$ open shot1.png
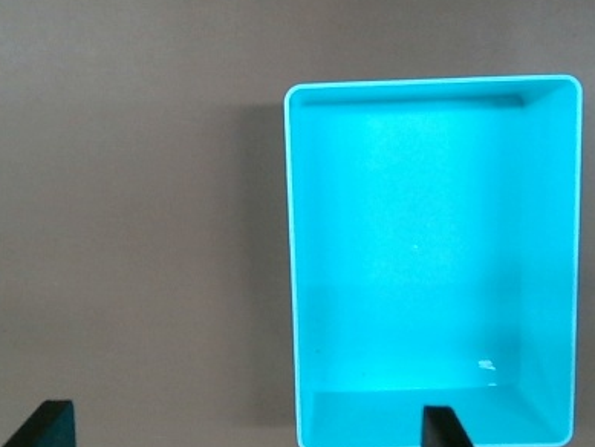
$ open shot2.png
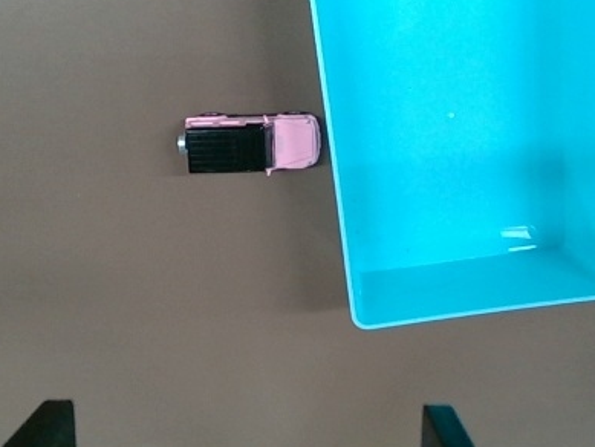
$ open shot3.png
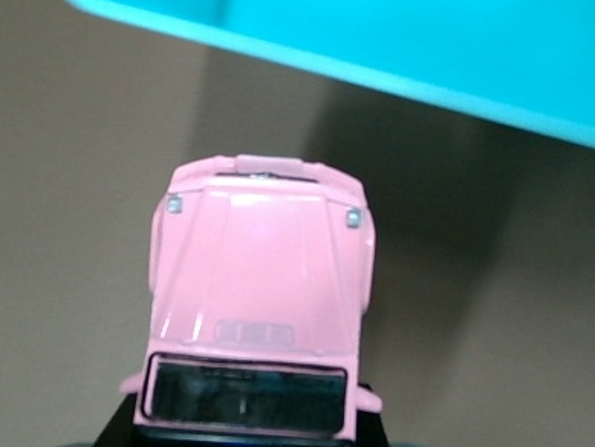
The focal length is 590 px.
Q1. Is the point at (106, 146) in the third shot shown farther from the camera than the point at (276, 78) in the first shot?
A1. no

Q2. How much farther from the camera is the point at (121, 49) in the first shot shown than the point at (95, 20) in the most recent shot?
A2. 33.1 cm

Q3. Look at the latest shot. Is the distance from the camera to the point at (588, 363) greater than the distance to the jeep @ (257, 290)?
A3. yes

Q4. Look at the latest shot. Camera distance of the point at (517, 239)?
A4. approximately 21.8 cm

